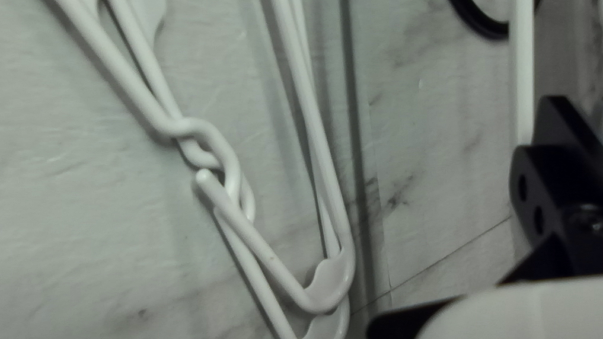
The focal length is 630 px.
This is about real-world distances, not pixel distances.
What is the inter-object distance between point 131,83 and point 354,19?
0.116 meters

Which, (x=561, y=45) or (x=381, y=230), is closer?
(x=381, y=230)

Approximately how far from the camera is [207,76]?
8.53 inches

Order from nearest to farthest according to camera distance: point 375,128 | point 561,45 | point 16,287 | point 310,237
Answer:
point 16,287, point 310,237, point 375,128, point 561,45

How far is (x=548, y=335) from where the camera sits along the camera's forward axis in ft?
0.230

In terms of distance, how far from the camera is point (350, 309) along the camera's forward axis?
27.1 cm

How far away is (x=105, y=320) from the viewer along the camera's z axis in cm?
19.1

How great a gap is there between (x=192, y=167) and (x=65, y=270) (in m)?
0.052

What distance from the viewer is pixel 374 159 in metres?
0.281

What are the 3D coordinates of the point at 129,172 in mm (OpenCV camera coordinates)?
(-53, 1, 196)

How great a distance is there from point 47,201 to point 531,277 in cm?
13.4

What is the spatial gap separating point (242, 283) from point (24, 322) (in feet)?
0.250

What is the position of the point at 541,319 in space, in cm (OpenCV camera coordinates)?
(2.8, 1.7, 7.2)

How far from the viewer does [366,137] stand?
277 mm

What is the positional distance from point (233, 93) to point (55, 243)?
0.079 meters

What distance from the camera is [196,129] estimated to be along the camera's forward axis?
0.687ft

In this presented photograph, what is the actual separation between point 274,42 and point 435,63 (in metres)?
0.109

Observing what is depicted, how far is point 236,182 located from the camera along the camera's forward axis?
22.1cm

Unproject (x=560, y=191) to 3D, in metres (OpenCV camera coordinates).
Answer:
(0.052, 0.004, 0.124)

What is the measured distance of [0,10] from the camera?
0.552ft

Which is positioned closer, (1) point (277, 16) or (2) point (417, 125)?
(1) point (277, 16)

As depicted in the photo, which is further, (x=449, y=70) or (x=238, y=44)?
(x=449, y=70)

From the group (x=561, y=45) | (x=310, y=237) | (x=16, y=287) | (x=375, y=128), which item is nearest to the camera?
(x=16, y=287)
